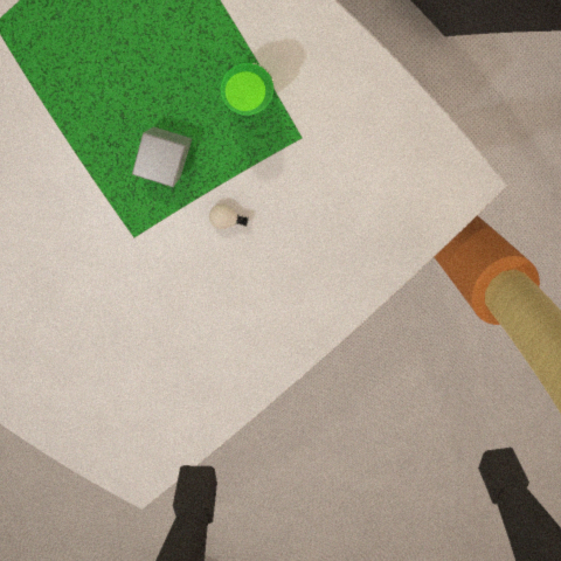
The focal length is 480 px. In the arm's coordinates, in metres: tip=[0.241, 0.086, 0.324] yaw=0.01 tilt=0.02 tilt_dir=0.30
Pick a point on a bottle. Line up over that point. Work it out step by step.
Bottle: pixel (247, 89)
Spot straight below the gripper: (293, 171)
Offset right in the image ≈ -0.039 m
Offset up in the image ≈ 0.087 m
Image right, in the arm's axes = (cos(yaw), sin(yaw)) = (cos(0.01), sin(0.01)) = (1.000, 0.010)
Image up, in the arm's axes = (-sin(yaw), cos(yaw)) = (-0.010, 1.000)
Move = offset right × image right + offset up × image up = -0.039 × (1.000, 0.010) + 0.087 × (-0.010, 1.000) = (-0.040, 0.087) m
Target = tip + move = (0.241, 0.086) + (-0.040, 0.087) = (0.201, 0.173) m
Distance to move = √((-0.040)² + 0.087²) = 0.096 m
Already lined up (within 0.02 m)? 0.096 ≥ 0.02, so no
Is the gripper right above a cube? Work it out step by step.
Cube: pixel (161, 156)
Spot straight below the gripper: (293, 171)
Offset right in the image ≈ -0.121 m
Offset up in the image ≈ 0.028 m
Image right, in the arm's axes = (cos(yaw), sin(yaw)) = (cos(0.01), sin(0.01)) = (1.000, 0.010)
Image up, in the arm's axes = (-sin(yaw), cos(yaw)) = (-0.010, 1.000)
Move = offset right × image right + offset up × image up = -0.121 × (1.000, 0.010) + 0.028 × (-0.010, 1.000) = (-0.121, 0.027) m
Target = tip + move = (0.241, 0.086) + (-0.121, 0.027) = (0.120, 0.113) m
Distance to move = √((-0.121)² + 0.027²) = 0.124 m
Lined up (within 0.02 m)? 0.124 ≥ 0.02, so no
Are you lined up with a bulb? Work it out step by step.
Bulb: pixel (226, 217)
Spot straight below the gripper: (293, 171)
Offset right in the image ≈ -0.066 m
Offset up in the image ≈ -0.039 m
Image right, in the arm's axes = (cos(yaw), sin(yaw)) = (cos(0.01), sin(0.01)) = (1.000, 0.010)
Image up, in the arm's axes = (-sin(yaw), cos(yaw)) = (-0.010, 1.000)
Move = offset right × image right + offset up × image up = -0.066 × (1.000, 0.010) + (-0.039) × (-0.010, 1.000) = (-0.066, -0.040) m
Target = tip + move = (0.241, 0.086) + (-0.066, -0.040) = (0.175, 0.046) m
Distance to move = √((-0.066)² + (-0.040)²) = 0.077 m
Lined up (within 0.02 m)? 0.077 ≥ 0.02, so no
